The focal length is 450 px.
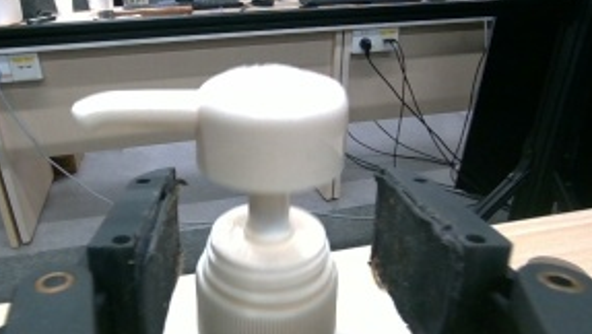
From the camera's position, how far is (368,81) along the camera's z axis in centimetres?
162.3

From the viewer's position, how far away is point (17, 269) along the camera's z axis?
4.534 ft

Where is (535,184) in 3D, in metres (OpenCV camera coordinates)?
(0.688, 0.051, 1.388)

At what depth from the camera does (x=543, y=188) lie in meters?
1.383

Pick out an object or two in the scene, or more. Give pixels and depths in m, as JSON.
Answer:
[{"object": "ribbed cap", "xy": [269, 283], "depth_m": 0.089}]

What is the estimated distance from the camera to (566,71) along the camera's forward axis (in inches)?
49.56

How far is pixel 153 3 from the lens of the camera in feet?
5.714

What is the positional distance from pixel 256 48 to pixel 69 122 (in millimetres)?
664

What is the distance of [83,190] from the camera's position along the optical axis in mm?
1853

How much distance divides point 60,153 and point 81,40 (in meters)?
0.702

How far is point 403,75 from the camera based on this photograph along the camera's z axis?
1.649 m

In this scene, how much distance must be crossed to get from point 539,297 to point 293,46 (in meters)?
1.502

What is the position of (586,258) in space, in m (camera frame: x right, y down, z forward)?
(0.279, 0.089, 0.467)

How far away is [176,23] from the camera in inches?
36.19

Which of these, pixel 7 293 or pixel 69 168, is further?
pixel 69 168

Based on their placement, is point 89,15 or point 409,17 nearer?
point 409,17

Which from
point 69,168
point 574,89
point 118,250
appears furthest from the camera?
point 69,168

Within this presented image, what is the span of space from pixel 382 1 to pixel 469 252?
166.9 centimetres
